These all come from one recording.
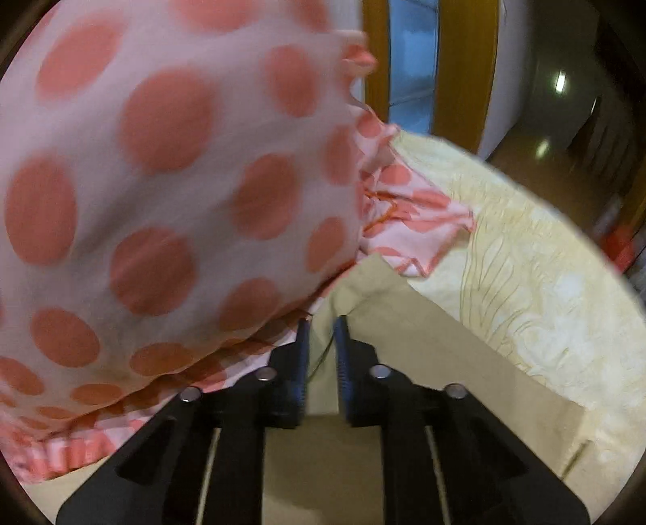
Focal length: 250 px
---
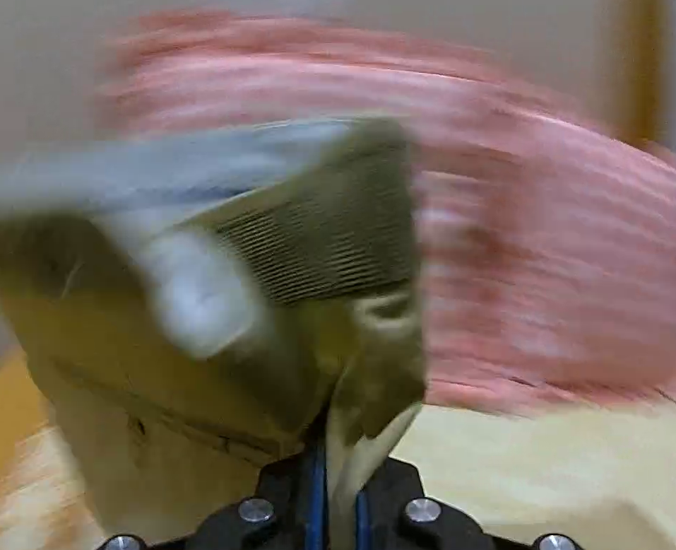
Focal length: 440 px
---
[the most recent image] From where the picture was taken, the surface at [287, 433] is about 9.8 cm away.
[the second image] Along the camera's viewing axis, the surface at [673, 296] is 52.2 cm out.
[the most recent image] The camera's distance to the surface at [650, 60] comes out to 59.1 cm.
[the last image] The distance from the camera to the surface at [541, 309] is 52.2 cm.
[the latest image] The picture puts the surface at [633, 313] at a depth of 50.6 cm.
